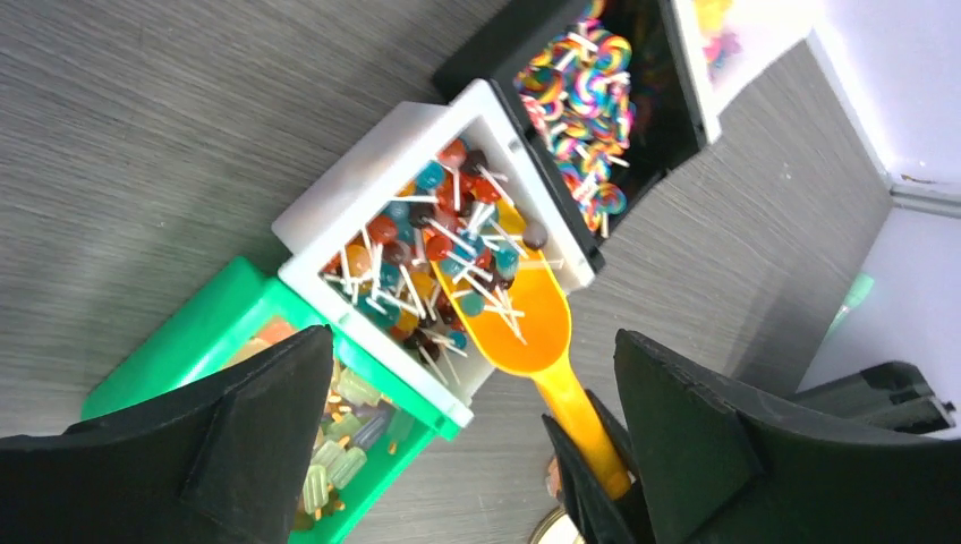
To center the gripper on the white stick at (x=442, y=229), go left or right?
For the white stick at (x=442, y=229), it's left.
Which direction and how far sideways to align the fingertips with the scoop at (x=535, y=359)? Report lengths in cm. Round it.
My estimate is 3 cm right.
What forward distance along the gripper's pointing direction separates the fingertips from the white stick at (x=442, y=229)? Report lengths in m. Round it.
I'd say 0.09 m.
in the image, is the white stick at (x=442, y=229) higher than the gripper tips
Yes.
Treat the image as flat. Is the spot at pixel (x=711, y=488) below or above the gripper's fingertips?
The spot at pixel (x=711, y=488) appears below the gripper's fingertips in the image.
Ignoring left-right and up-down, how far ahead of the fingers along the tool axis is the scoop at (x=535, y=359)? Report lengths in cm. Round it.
Around 6 cm forward.
